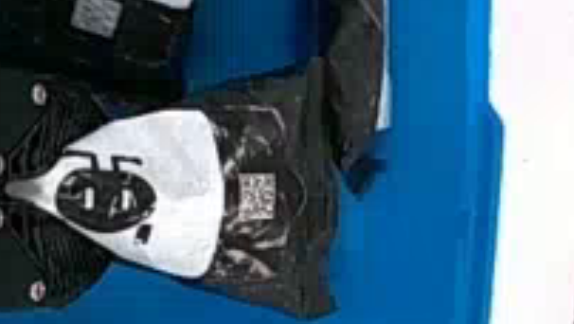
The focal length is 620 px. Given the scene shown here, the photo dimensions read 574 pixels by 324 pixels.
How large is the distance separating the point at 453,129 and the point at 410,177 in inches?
1.29

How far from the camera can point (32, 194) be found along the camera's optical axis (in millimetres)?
163

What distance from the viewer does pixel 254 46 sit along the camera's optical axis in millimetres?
278

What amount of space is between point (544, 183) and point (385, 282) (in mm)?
161

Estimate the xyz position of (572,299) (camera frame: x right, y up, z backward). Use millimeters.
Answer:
(206, -100, -431)

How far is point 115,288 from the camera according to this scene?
279 mm

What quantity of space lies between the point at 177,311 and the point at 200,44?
121 millimetres

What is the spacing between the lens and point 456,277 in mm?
273

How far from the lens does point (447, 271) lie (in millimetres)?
276

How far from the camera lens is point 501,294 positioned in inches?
15.37

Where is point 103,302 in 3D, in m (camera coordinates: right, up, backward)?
(-0.081, -0.063, -0.273)

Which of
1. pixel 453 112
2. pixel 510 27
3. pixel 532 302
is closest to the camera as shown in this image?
pixel 453 112

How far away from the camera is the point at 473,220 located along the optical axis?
0.27 meters

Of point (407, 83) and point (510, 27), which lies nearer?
point (407, 83)

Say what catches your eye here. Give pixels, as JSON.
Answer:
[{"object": "white label", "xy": [257, 197]}]

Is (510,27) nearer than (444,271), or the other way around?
(444,271)

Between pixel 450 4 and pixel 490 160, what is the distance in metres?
0.07

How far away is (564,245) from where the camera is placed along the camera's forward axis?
1.371 feet
